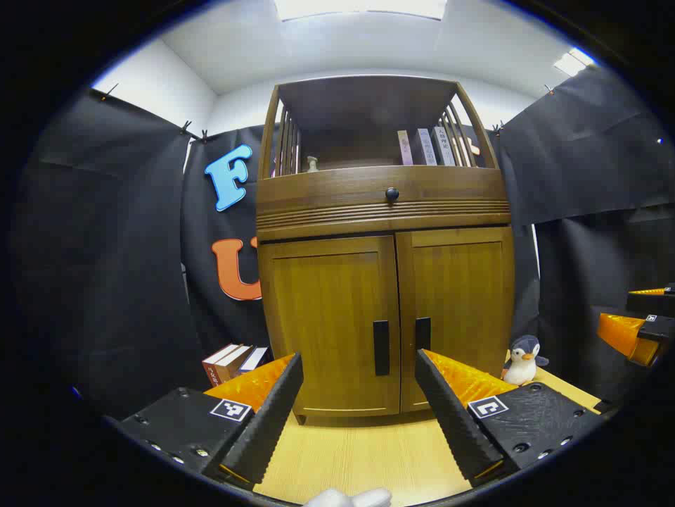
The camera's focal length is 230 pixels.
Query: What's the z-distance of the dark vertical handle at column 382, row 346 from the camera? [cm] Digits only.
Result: 38.1
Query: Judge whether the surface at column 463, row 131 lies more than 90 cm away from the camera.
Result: Nope.
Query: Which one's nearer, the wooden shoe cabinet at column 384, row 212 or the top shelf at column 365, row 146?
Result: wooden shoe cabinet
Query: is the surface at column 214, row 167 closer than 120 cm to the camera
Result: Yep.
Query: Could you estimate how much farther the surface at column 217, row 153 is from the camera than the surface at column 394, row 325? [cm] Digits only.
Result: 51.9
